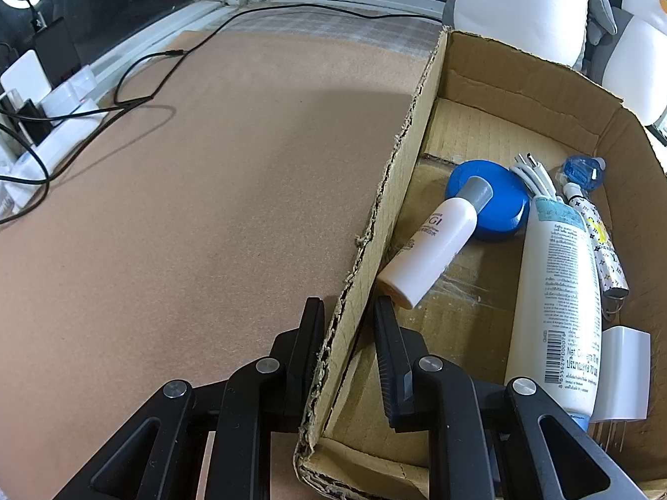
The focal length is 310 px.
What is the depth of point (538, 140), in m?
0.21
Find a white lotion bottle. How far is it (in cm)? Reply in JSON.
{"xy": [560, 294], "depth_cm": 10.6}
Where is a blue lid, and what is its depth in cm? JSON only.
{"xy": [499, 205], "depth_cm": 15.0}
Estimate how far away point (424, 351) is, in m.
0.09
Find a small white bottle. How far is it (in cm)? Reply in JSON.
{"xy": [430, 255], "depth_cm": 12.2}
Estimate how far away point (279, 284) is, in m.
0.14
